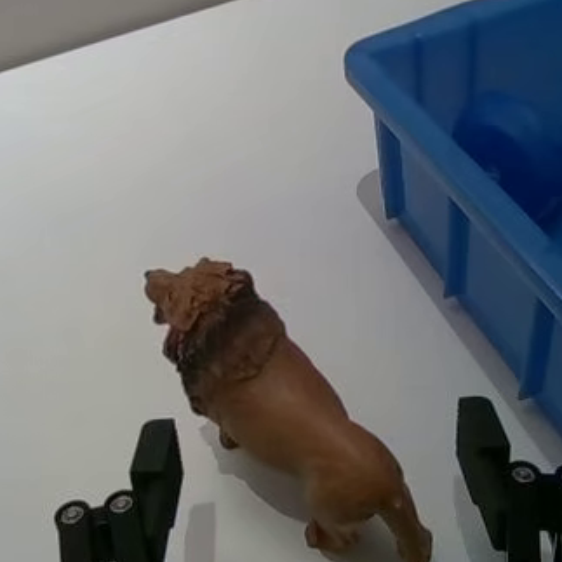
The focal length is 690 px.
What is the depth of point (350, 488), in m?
0.15
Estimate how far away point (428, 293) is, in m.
0.25
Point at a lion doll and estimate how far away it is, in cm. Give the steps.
Pixel: (277, 402)
Edge pixels: (248, 453), (331, 387)
Apparent span = √((331 - 248)² + (453 - 387)²) = 106 px
Real span ≈ 2.5 cm
Distance = focal length · real span / apparent span = 690 · 2.5 / 106 = 16.3 cm
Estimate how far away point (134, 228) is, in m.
0.29
